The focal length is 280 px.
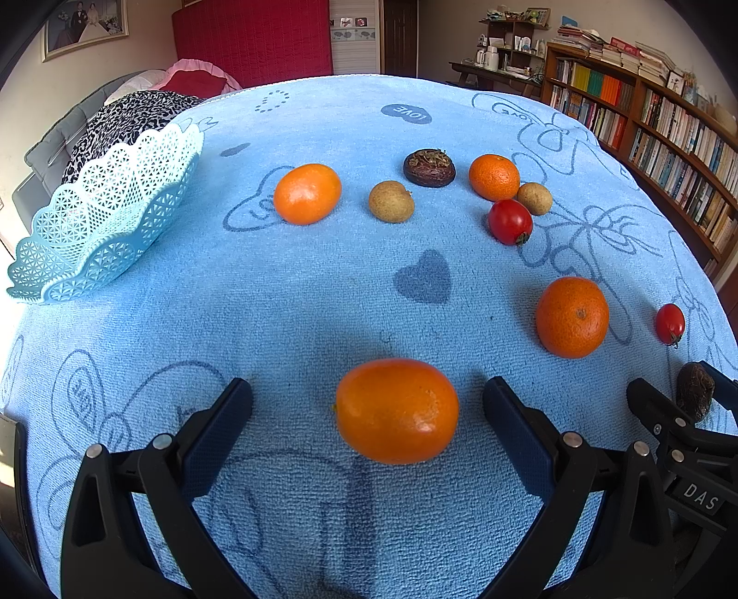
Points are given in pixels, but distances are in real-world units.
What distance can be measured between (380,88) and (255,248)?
366 mm

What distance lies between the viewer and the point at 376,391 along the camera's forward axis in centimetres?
8.1

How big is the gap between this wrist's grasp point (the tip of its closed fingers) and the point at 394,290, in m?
0.044

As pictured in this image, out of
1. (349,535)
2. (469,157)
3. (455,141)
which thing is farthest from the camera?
(455,141)

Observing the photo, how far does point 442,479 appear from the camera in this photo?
0.283 ft

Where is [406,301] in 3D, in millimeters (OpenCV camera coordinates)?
(19, 0, 135)

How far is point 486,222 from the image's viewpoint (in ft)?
0.566

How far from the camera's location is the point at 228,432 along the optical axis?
0.083 m

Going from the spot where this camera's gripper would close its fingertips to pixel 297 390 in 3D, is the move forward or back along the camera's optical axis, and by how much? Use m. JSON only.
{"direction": "back", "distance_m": 0.021}

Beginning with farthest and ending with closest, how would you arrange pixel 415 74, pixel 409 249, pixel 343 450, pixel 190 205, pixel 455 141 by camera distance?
1. pixel 415 74
2. pixel 455 141
3. pixel 190 205
4. pixel 409 249
5. pixel 343 450

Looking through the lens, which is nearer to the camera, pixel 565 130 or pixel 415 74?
pixel 565 130

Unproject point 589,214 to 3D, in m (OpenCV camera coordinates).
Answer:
(0.198, -0.078, 0.185)

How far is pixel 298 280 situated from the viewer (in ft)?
0.472

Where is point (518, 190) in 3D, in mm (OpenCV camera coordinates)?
(114, -84, 180)

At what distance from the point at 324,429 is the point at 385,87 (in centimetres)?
46.5

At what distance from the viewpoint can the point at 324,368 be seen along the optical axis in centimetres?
11.5

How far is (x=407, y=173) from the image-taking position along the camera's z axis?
196 mm

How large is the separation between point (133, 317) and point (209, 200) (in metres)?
0.114

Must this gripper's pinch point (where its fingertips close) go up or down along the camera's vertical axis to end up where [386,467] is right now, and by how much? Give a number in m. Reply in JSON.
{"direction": "down", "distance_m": 0.026}

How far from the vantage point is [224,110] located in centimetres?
32.8

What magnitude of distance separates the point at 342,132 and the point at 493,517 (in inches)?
12.85

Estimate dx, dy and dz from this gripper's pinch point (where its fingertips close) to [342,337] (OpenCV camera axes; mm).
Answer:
(-10, -19, -6)

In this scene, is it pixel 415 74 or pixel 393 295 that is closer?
pixel 393 295

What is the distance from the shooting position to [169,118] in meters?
0.770

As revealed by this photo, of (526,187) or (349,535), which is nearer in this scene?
(349,535)

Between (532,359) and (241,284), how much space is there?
152 mm

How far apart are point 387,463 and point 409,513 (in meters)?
0.024
